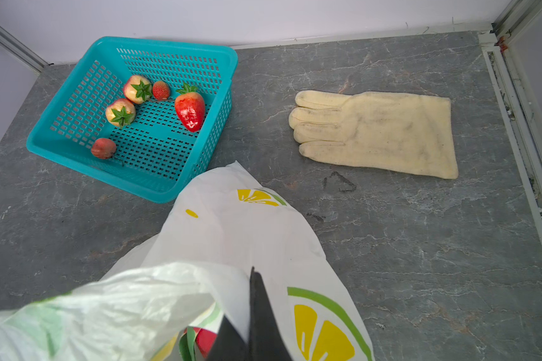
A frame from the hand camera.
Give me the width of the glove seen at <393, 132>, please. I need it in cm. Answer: Approximately 13.0 cm
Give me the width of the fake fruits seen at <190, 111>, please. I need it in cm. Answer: Approximately 5.6 cm
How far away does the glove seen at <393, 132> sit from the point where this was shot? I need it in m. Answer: Approximately 0.345 m
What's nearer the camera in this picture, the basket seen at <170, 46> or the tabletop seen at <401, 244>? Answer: The tabletop
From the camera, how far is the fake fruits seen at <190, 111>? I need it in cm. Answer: Approximately 41.2 cm
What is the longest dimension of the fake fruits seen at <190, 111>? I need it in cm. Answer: Approximately 8.8 cm
